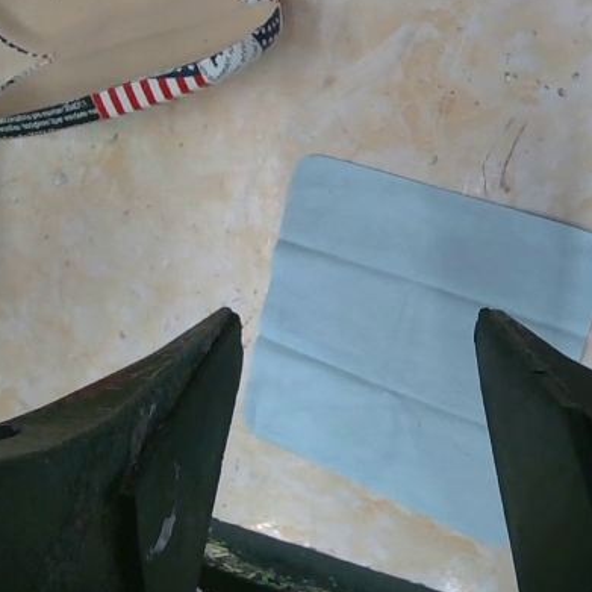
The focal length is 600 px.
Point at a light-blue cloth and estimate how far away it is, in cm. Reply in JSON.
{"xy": [388, 262], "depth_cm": 25.2}
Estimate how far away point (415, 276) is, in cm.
24.8
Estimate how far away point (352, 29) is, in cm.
24.7
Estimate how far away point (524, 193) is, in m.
0.229
